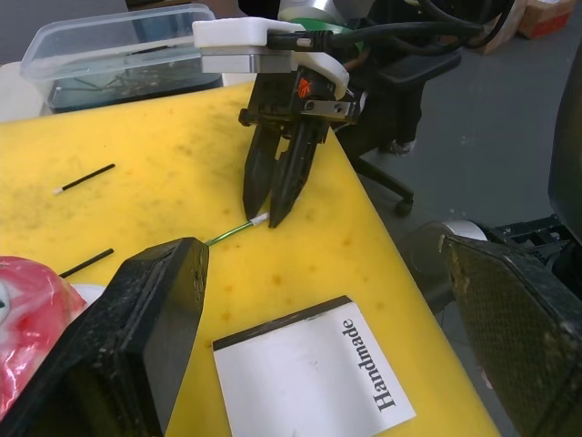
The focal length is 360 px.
Let me know the depth of the spot at pixel (266, 58). [centimeters] Answer in JSON.

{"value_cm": 18}

So which is further, the spot at pixel (203, 35) or the spot at pixel (40, 242)? Answer in JSON.

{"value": "spot at pixel (40, 242)"}

Find the distance between the spot at pixel (72, 257) and the camera. [centimeters] Answer in JSON.

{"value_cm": 24}

How far into the scene is the spot at pixel (132, 67), counting from the camera? [centimeters] Answer in JSON.

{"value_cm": 37}

Which lies at a shorter distance from the camera: the spot at pixel (113, 163) or the spot at pixel (259, 126)? Answer in JSON.

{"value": "spot at pixel (259, 126)"}

From the spot at pixel (40, 242), how far is the spot at pixel (113, 163)? [centimeters] Answer in JSON.

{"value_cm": 9}

